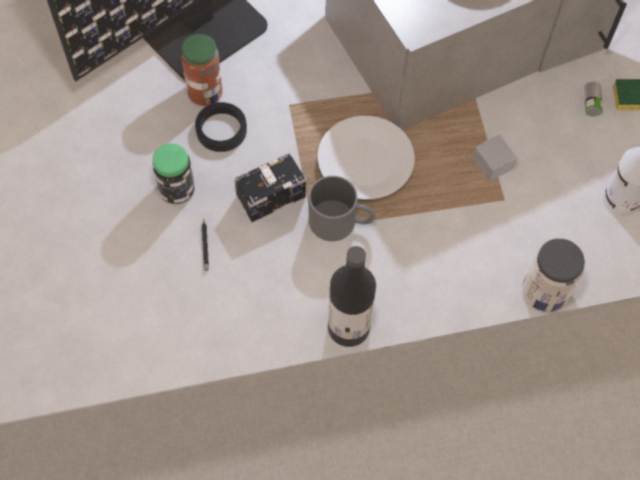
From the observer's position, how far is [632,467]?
2549 millimetres

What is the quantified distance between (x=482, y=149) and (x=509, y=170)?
0.07 metres

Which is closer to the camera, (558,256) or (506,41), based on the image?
(558,256)

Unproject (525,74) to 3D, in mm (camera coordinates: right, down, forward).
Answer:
(412, -332, 2135)

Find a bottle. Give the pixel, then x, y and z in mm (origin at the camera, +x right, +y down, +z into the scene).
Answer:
[351, 300], at (50, 97, 1708)

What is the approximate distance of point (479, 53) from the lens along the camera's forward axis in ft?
6.47

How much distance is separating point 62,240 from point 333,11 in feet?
2.30

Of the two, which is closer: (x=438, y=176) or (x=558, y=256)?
(x=558, y=256)

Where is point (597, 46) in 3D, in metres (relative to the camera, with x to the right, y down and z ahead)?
(0.560, -0.390, 2.150)

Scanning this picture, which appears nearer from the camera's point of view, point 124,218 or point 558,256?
point 558,256

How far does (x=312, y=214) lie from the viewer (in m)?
1.92

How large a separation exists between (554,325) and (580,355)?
9.9cm

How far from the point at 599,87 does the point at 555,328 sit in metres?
0.80

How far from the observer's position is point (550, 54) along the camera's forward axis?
209.8 centimetres

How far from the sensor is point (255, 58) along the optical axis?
2.15 m

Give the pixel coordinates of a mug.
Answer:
(335, 203)

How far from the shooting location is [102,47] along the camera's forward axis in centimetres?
198.0

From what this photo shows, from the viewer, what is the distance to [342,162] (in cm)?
204.5

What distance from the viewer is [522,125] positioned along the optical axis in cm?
209.3
